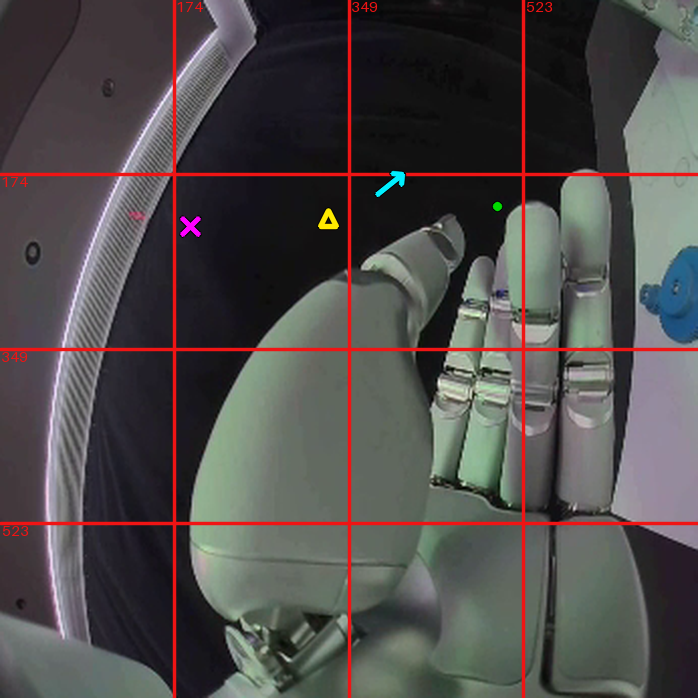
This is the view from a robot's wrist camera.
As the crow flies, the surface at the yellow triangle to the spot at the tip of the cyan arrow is 23.7 cm.
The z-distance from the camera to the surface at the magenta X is 97.4 cm.
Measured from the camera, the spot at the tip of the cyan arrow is 69.1 cm away.
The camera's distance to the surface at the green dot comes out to 59.0 cm.
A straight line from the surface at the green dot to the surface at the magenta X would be 109.4 cm long.
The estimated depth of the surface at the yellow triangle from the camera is 76.1 cm.
